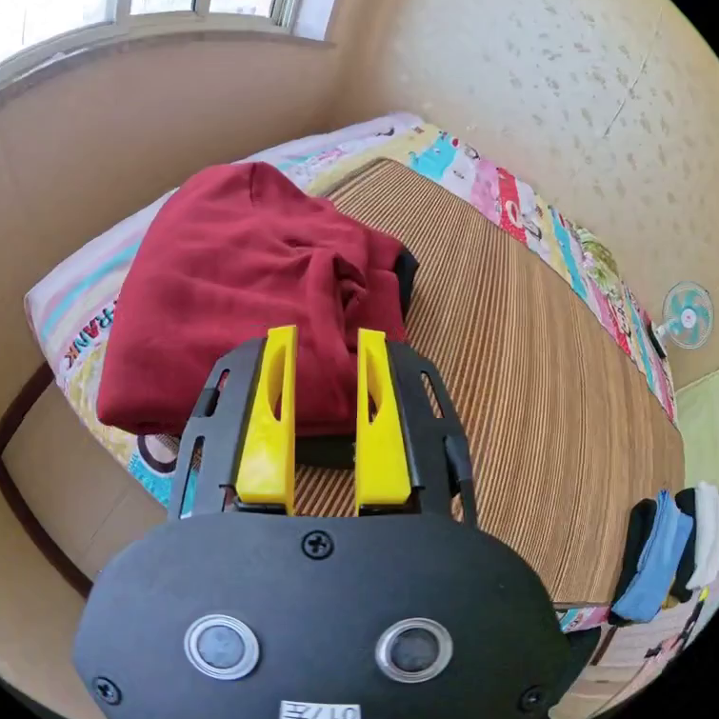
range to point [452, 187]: 28 in
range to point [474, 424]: 14 in
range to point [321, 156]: 22 in
